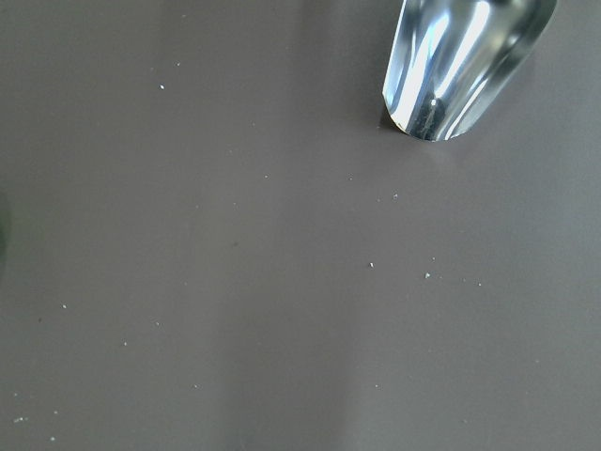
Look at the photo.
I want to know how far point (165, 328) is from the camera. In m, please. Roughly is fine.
Depth: 0.34 m.
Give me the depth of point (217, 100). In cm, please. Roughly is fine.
36 cm, roughly.
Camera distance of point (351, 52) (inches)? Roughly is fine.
It's 13 in away.
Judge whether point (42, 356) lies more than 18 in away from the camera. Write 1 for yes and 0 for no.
0
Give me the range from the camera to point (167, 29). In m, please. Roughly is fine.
Maybe 0.37 m.
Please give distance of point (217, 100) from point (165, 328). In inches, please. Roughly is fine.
Around 7 in.
